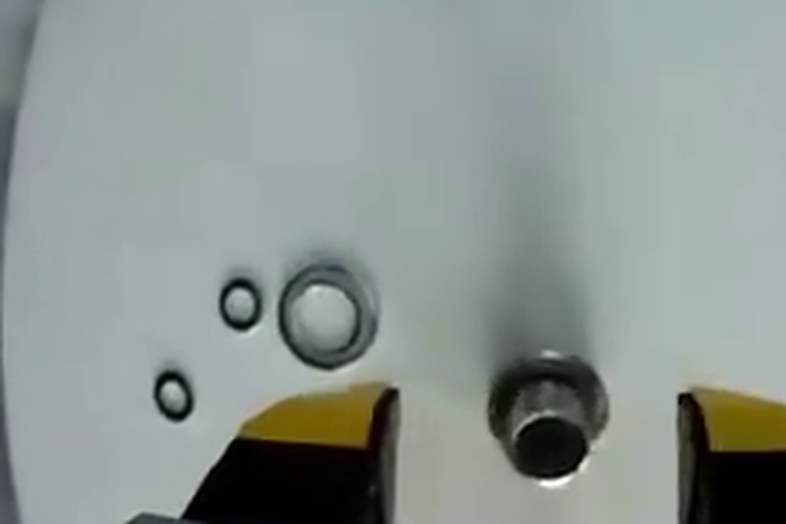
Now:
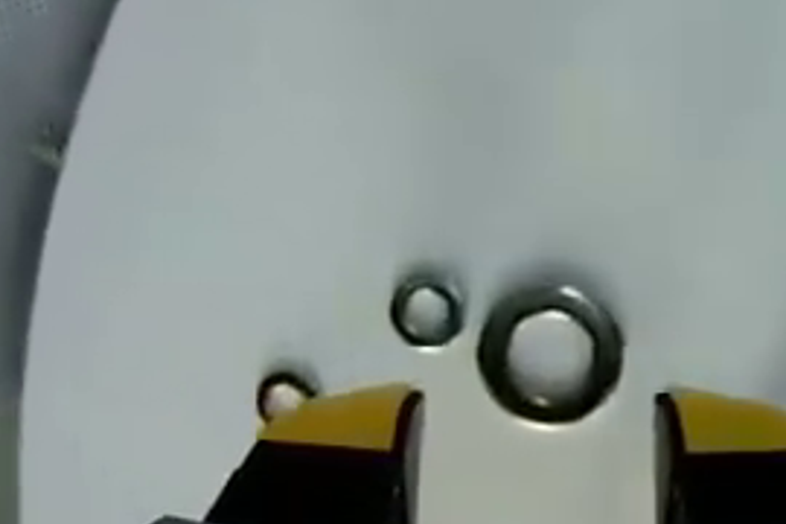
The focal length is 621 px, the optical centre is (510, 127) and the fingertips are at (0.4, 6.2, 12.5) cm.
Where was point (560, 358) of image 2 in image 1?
[333, 319]
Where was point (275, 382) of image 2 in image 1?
[163, 382]
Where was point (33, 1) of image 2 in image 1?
out of view
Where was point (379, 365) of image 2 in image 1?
[222, 351]
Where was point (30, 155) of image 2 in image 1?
out of view
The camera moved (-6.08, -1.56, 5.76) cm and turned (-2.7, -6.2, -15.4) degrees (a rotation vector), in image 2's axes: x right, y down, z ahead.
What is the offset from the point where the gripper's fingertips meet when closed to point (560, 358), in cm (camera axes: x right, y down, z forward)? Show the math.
Same point in image 1: (333, 319)
Lens distortion: too large to triangulate
Depth ~ 14.1 cm
Right of the camera ~ 1.2 cm
Down from the camera ~ 5.5 cm
Offset = (right, down, depth) - fingertips = (1.2, 5.5, 14.1) - (0.4, 6.2, 12.5) = (0.8, -0.7, 1.6) cm
If I closed now, would that point be between the fingertips? no
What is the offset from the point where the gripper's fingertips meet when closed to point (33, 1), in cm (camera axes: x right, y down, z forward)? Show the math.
Same point in image 1: out of view, so can't triangulate
Depth ~ 17.1 cm
Right of the camera ~ -17.1 cm
Down from the camera ~ -4.5 cm
Offset = (right, down, depth) - fingertips = (-17.1, -4.5, 17.1) - (0.4, 6.2, 12.5) = (-17.5, -10.7, 4.6) cm
If I closed now, would that point be between the fingertips? no
